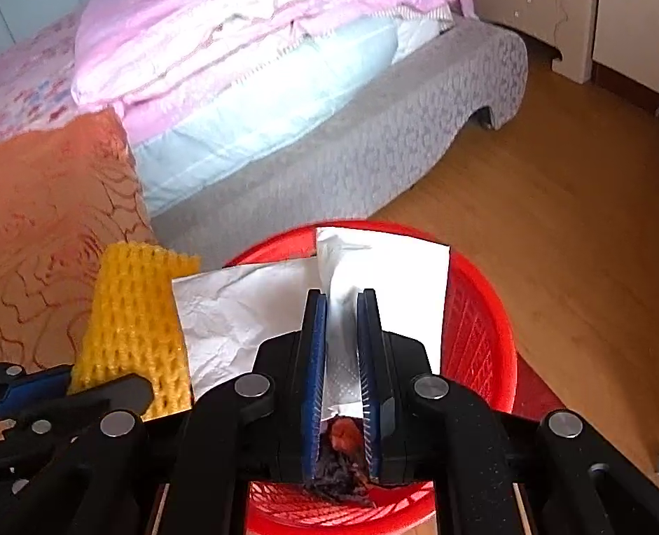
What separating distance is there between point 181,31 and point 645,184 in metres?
1.138

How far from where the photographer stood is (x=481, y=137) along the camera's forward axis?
3.633 ft

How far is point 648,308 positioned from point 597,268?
150 mm

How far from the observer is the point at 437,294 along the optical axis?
0.424ft

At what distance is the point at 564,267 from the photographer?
0.822 metres

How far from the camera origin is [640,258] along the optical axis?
77.6cm

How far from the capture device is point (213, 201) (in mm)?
803

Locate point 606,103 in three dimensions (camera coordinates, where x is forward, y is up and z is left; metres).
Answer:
(1.097, 0.491, -0.890)

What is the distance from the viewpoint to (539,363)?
2.367ft

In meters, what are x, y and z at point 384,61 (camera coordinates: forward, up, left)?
(0.868, 0.449, -0.122)

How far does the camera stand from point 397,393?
0.083 metres

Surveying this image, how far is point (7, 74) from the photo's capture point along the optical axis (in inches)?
49.01

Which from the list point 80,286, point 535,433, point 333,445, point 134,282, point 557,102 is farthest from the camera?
point 557,102

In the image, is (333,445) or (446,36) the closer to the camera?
(333,445)

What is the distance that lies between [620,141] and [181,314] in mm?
1280

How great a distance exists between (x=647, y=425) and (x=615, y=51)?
110.0 centimetres

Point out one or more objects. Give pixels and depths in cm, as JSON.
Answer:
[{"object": "crumpled white tissue", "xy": [241, 313], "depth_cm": 13.1}]

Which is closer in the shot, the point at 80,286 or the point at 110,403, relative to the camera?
the point at 110,403
